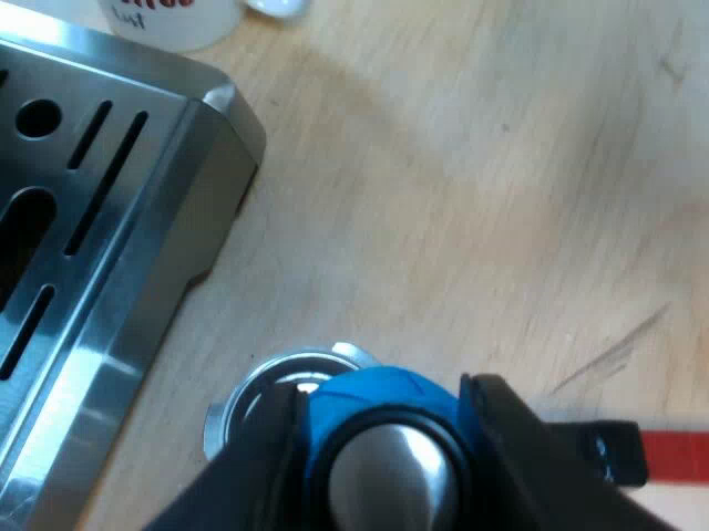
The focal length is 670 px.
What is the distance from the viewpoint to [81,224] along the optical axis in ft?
0.837

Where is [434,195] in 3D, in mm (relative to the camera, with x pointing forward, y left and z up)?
(324, -34, 42)

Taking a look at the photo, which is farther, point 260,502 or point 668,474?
point 668,474

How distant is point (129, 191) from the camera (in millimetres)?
259

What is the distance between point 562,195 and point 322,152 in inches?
4.65

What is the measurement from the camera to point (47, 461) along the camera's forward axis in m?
0.229

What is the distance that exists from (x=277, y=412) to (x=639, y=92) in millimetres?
312

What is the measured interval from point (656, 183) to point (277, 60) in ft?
0.656

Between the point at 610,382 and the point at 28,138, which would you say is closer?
the point at 28,138

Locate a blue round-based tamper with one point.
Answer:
(374, 401)

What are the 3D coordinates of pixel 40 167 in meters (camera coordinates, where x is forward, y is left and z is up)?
(0.263, 0.125, 0.045)

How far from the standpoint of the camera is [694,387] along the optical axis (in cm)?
29.1

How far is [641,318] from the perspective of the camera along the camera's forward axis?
302mm

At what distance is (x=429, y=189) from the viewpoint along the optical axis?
325 mm

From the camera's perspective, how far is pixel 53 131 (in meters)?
0.271

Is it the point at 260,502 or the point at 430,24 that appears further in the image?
the point at 430,24

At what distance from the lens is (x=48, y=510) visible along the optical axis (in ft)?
0.760

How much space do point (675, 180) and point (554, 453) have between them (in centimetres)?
28.0
